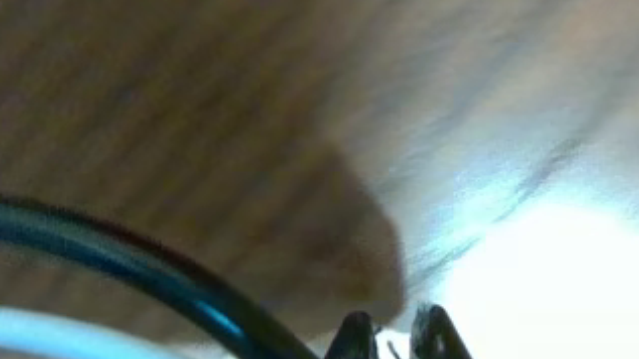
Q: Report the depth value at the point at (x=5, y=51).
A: 0.093 meters.
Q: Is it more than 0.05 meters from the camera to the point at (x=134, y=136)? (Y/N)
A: Y.
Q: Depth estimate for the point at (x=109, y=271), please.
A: 0.096 meters.
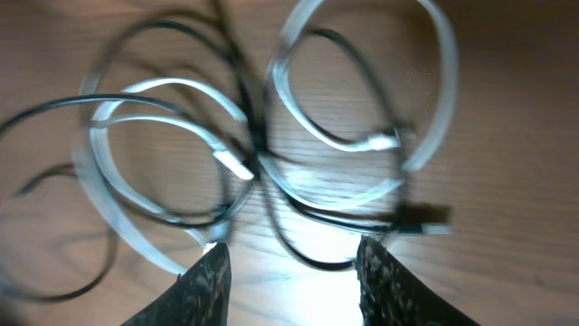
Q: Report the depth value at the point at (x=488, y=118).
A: 0.156 meters.
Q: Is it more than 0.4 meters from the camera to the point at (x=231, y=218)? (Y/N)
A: N.
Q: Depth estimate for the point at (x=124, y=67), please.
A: 0.216 meters.
